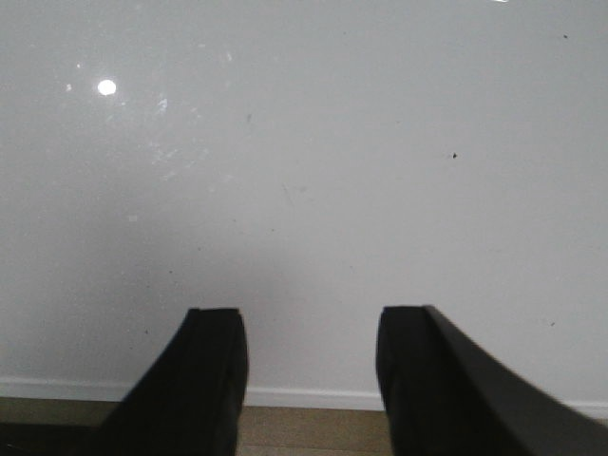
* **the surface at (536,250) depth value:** 0.331 m
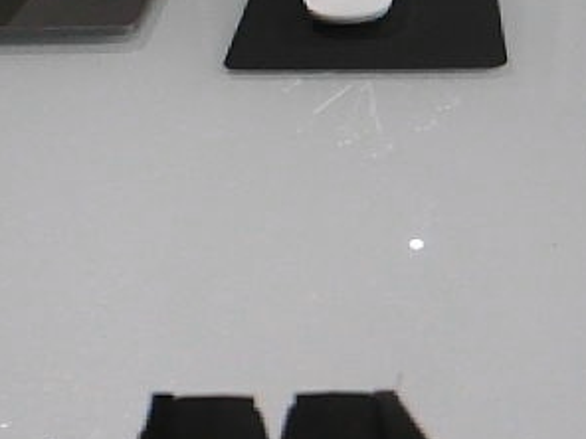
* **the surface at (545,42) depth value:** 0.581 m
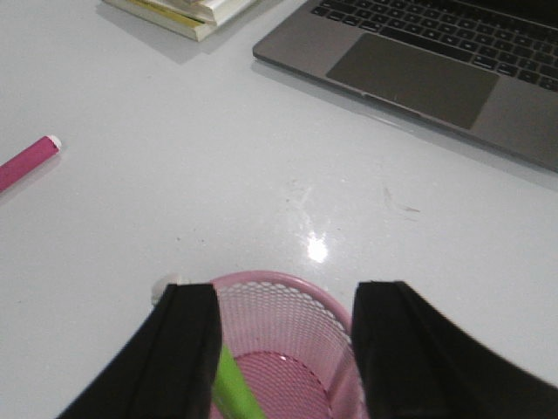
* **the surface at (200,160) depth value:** 0.354 m
